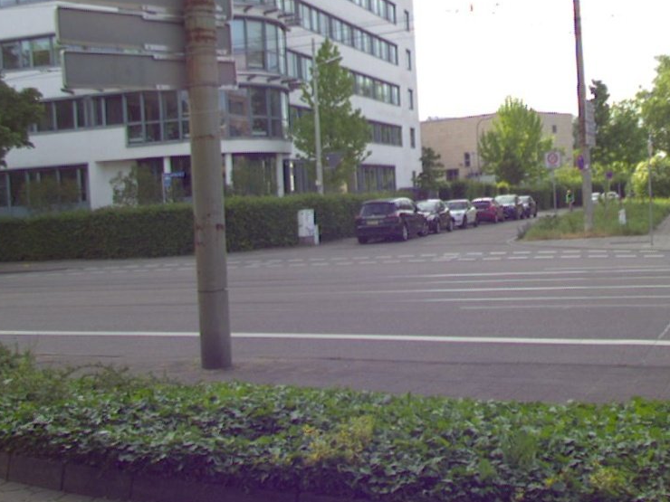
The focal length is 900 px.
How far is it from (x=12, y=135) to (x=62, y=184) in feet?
53.6

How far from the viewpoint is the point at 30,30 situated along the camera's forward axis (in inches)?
1740

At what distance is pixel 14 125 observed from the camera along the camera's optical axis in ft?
110

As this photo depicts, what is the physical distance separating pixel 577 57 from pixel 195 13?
22969 mm

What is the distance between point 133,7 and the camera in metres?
9.17

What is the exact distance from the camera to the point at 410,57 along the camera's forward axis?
7313 cm

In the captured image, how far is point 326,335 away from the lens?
12.4 meters

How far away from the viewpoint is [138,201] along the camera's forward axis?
3816 centimetres

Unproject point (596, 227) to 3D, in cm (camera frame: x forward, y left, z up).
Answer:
(3229, -952, 82)

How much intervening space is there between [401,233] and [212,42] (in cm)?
2462

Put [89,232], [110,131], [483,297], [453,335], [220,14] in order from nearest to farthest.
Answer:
[220,14] → [453,335] → [483,297] → [89,232] → [110,131]

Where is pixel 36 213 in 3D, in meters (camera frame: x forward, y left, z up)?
(41.85, 13.41, 1.67)

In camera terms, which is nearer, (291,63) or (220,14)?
(220,14)

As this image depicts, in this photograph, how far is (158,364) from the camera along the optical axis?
410 inches

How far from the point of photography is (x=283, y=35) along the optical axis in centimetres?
4433

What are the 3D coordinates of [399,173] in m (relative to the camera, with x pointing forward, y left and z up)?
(69.30, -5.06, 5.89)

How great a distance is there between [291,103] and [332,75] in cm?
962

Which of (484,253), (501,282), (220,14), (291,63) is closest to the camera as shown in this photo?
(220,14)

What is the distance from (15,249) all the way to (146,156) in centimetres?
888

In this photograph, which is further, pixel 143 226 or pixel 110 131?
pixel 110 131

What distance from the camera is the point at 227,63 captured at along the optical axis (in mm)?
9835

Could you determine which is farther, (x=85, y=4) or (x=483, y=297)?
(x=483, y=297)

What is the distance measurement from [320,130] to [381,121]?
25.4 meters
